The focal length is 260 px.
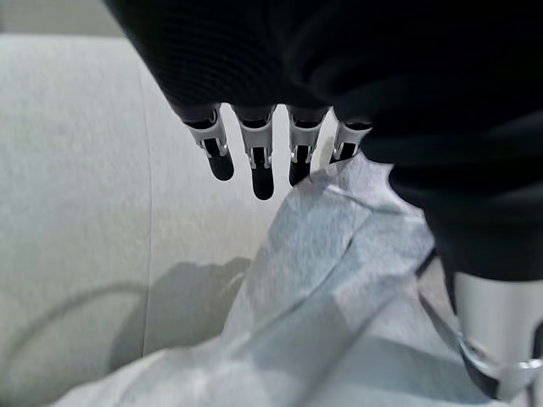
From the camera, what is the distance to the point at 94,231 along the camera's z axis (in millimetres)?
231

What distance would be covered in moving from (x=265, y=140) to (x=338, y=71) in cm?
9.0

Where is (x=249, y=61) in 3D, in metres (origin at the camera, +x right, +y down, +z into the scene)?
(-0.007, -0.039, 0.067)

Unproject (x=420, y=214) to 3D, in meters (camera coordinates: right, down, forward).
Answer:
(0.077, -0.002, 0.143)

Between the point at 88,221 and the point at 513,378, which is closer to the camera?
the point at 513,378

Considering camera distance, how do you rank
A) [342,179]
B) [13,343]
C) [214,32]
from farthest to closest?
[13,343] → [342,179] → [214,32]

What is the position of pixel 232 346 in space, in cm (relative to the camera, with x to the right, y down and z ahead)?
(-2.6, 7.2, 15.1)

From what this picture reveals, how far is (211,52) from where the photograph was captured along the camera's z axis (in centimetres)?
6.5

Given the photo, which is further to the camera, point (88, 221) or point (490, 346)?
point (88, 221)

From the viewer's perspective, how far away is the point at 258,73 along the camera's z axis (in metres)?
0.071

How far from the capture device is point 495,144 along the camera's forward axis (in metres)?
0.045

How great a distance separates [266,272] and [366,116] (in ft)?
0.347

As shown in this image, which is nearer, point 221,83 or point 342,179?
point 221,83

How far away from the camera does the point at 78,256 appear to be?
224 mm

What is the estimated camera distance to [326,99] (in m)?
0.064

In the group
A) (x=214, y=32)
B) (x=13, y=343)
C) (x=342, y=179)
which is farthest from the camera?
(x=13, y=343)

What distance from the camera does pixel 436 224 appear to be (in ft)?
0.211

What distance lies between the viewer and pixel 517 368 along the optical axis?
0.074 m

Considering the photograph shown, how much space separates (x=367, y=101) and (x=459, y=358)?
12.1cm

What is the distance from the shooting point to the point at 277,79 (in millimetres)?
73

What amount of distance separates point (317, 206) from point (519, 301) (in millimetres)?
89
